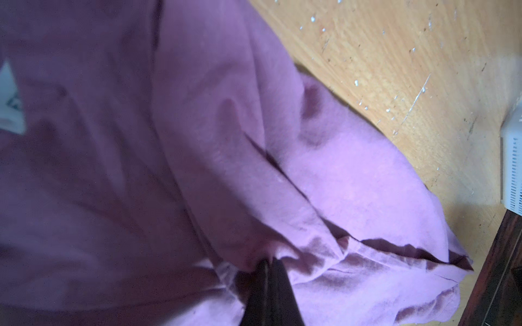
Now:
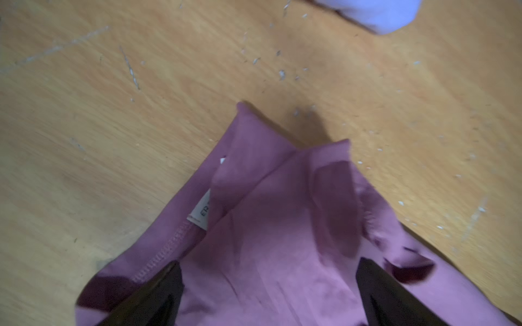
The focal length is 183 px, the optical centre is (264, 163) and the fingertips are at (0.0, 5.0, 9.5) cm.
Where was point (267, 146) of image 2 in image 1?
out of view
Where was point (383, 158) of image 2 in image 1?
[343, 17]
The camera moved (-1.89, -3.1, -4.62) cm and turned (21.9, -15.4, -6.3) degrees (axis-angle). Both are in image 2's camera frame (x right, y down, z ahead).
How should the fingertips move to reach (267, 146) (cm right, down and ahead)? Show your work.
Same point in image 1: out of view, so can't triangulate
Estimated depth ~ 14.0 cm
Right of the camera = (x - centre x) * depth / focal length = (267 - 264) * 14.0 / 183 = 0.2 cm
Down from the camera = (y - centre y) * depth / focal length = (146 - 163) * 14.0 / 183 = -1.3 cm
From the fingertips = (right, down, depth) - fingertips = (0.2, -1.3, 14.0) - (0.0, 5.0, 9.5) = (0.2, -6.3, 4.5) cm
If I closed now, would that point be between the fingertips? no
